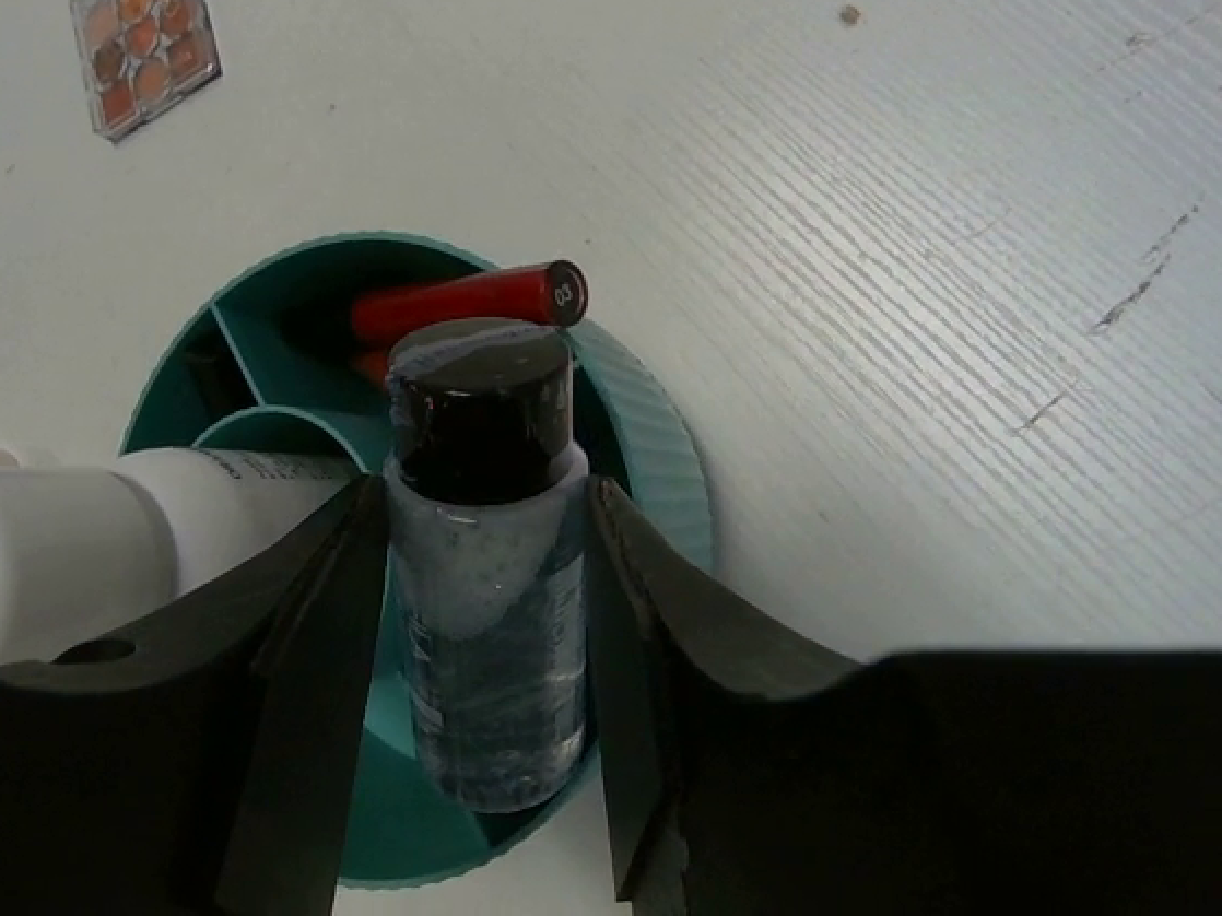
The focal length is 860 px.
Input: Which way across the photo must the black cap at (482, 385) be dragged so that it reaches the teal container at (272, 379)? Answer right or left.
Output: left
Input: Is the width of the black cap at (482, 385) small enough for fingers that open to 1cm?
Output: No.
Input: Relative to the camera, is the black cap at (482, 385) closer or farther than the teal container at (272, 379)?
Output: closer
